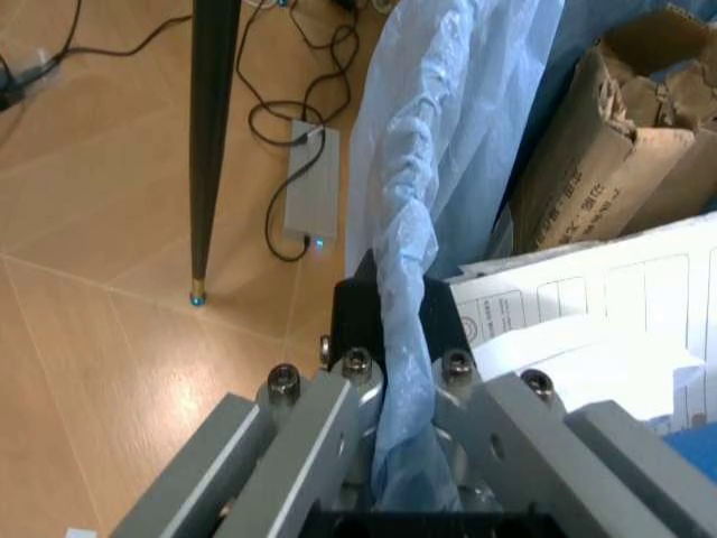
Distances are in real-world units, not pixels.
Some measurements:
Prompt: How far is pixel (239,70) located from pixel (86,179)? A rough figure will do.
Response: 433 mm

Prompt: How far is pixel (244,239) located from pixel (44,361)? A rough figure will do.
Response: 419 mm

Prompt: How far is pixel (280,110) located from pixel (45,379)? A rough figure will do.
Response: 696 mm

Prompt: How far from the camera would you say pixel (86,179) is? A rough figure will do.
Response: 802 mm

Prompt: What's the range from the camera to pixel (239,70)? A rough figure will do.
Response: 1001 mm

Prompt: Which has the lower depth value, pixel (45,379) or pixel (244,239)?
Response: pixel (45,379)

